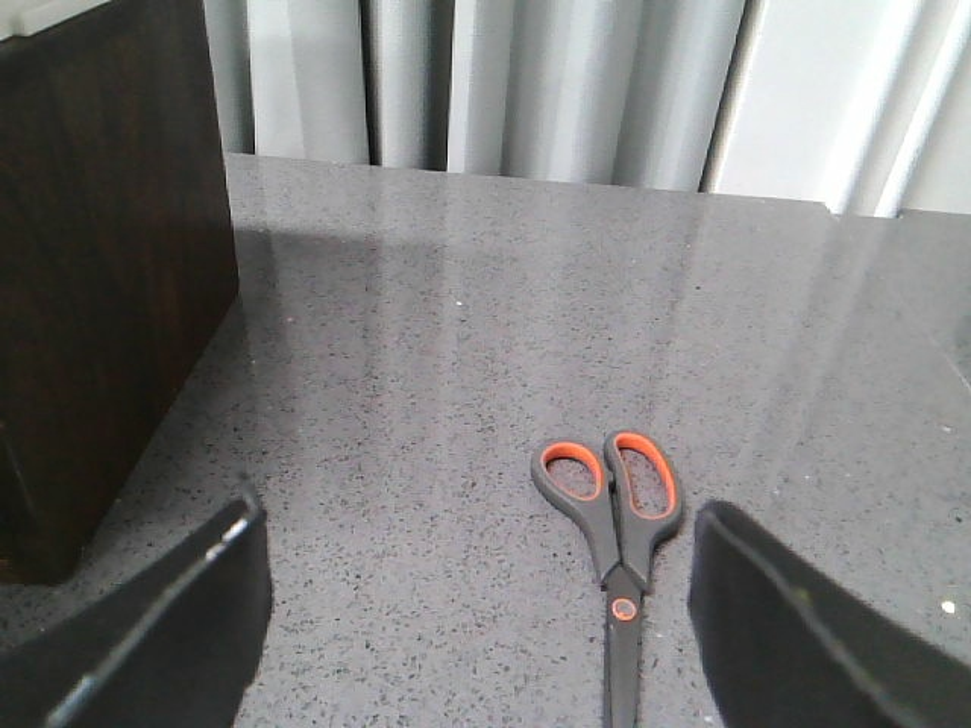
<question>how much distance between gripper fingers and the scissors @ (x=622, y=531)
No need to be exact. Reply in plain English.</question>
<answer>The gap between the jaw tips and the scissors @ (x=622, y=531) is about 26 centimeters.</answer>
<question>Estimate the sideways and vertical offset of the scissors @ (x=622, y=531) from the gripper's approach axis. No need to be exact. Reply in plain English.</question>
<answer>To line the gripper up with the scissors @ (x=622, y=531) in its own frame, it should move 7 centimeters right and 14 centimeters down.</answer>
